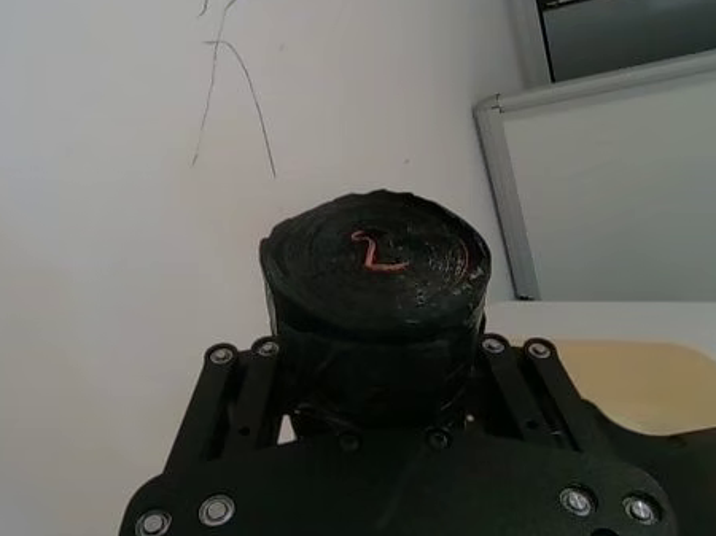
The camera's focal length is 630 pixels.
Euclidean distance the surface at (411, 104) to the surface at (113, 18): 35.4 cm
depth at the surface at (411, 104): 59.3 cm
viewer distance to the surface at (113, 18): 28.3 cm
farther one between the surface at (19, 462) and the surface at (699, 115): the surface at (699, 115)
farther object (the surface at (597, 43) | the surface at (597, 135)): the surface at (597, 43)
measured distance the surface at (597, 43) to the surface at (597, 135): 32.5 cm
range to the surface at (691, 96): 66.9 cm
